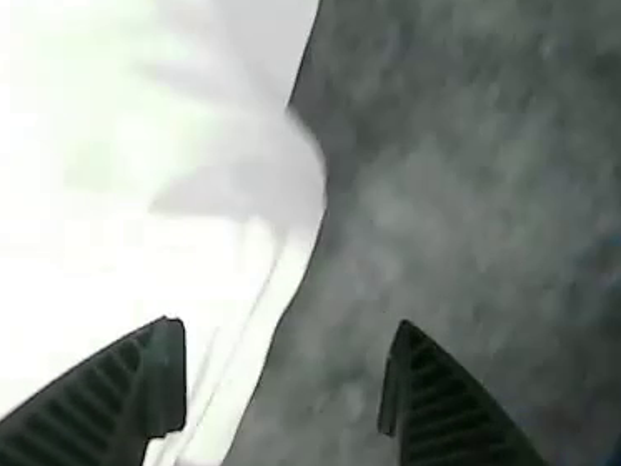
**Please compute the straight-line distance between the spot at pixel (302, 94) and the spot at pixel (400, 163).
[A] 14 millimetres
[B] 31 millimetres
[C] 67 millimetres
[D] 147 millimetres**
B

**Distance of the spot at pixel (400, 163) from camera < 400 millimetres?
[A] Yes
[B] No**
A

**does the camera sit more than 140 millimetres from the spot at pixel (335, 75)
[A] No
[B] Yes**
B

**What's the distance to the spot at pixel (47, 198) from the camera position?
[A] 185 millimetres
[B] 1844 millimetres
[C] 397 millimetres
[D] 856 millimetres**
A

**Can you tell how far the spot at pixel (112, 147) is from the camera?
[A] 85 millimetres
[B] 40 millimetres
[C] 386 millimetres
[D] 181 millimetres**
D

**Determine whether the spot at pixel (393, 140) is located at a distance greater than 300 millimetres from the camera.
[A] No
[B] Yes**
A

